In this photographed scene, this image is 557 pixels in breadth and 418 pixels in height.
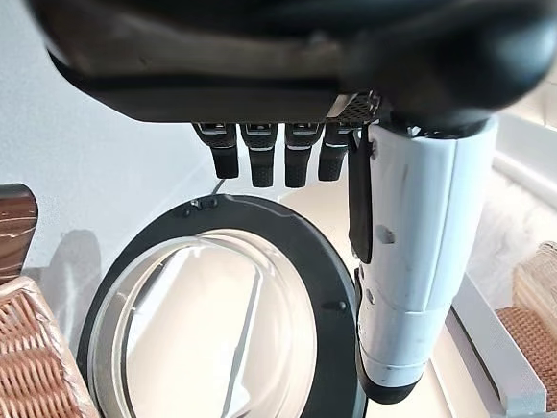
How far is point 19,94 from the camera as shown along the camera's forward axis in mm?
588

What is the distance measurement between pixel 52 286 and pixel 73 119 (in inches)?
14.30

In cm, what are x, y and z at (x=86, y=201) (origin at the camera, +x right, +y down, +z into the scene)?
(-44.0, -1.8, 72.5)

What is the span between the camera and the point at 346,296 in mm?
343

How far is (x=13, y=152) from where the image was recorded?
0.576m

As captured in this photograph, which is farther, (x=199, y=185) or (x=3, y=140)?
(x=199, y=185)

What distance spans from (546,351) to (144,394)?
0.625 meters

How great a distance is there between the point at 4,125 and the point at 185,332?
50.9 centimetres

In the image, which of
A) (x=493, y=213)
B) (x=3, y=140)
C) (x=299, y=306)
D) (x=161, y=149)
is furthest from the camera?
(x=493, y=213)

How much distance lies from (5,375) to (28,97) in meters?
0.559

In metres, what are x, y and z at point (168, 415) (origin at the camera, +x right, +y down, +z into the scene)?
(-0.128, 0.240, 0.367)

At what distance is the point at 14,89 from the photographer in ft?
1.905

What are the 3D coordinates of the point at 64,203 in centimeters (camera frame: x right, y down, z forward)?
(-45.3, -1.2, 66.9)

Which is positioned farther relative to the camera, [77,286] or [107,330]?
[77,286]

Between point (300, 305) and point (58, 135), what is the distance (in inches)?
24.98

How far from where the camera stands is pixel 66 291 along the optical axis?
651 millimetres

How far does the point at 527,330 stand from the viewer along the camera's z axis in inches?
21.71

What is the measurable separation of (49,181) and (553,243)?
97.7 cm

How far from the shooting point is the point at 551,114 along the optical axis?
1669mm

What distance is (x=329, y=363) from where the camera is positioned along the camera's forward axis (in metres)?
0.321

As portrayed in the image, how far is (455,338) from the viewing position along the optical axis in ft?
1.368

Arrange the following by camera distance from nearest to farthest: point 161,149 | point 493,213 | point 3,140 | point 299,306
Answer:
point 299,306 → point 3,140 → point 161,149 → point 493,213

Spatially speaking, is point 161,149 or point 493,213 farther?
point 493,213
